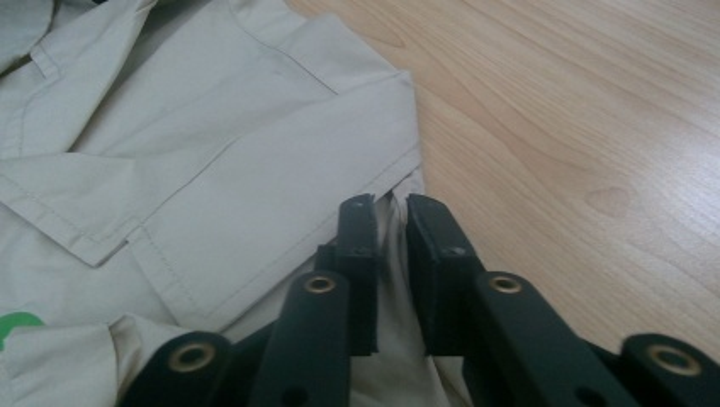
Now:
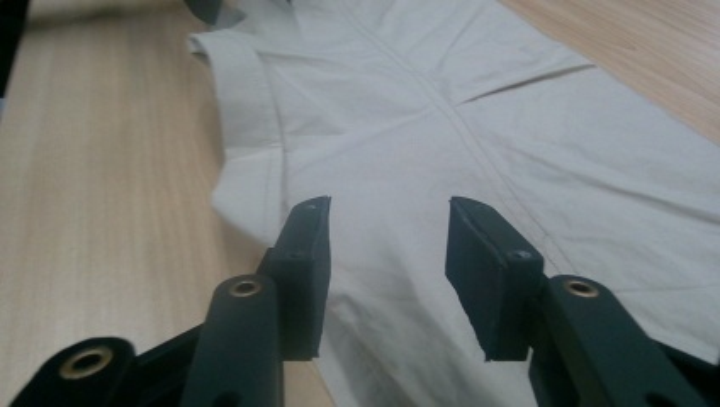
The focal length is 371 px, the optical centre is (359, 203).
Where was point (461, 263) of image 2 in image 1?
on the gripper
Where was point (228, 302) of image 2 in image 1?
on the gripper
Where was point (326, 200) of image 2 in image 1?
moved
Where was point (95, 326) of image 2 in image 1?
out of view
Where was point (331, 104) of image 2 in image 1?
out of view
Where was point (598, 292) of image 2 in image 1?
on the gripper
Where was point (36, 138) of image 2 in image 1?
out of view
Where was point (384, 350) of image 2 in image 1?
out of view
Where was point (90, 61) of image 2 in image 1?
out of view
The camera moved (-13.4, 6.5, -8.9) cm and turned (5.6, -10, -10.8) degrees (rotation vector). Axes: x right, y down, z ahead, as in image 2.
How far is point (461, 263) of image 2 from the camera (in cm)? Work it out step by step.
Same point in image 1: it moves with the camera, so can't triangulate
Estimated depth ≈ 9.2 cm
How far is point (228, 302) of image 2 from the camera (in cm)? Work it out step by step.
Same point in image 1: it moves with the camera, so can't triangulate
Estimated depth ≈ 6.4 cm
